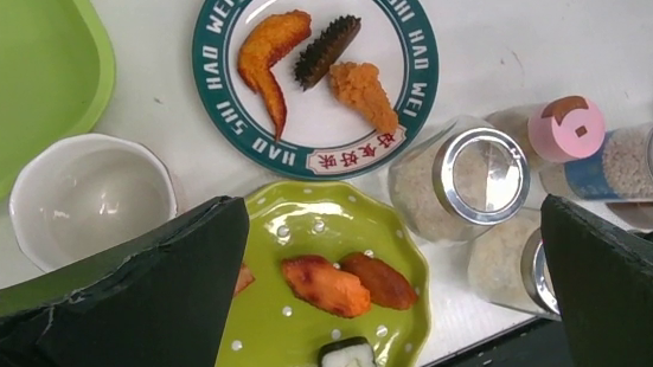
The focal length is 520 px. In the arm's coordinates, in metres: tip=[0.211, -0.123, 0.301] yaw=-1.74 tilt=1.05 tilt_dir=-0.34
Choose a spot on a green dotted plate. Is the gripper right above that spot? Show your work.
Green dotted plate: pixel (321, 219)
Where the gripper would land: (297, 218)
Error right in the image ≈ 0.019 m
Error up in the image ≈ -0.001 m
Image right, in the arm's axes = (cos(yaw), sin(yaw)) = (cos(-1.74), sin(-1.74)) = (-0.168, -0.986)
Image up, in the arm's axes = (-sin(yaw), cos(yaw)) = (0.986, -0.168)
Move = error right × image right + error up × image up = 0.019 × (-0.168, -0.986) + (-0.001) × (0.986, -0.168) = (-0.004, -0.019) m
Target = tip + move = (0.211, -0.123) + (-0.004, -0.019) = (0.207, -0.142) m
Length of the move = √((-0.004)² + (-0.019)²) = 0.019 m
Lined up (within 0.02 m)? 0.019 < 0.02, so yes
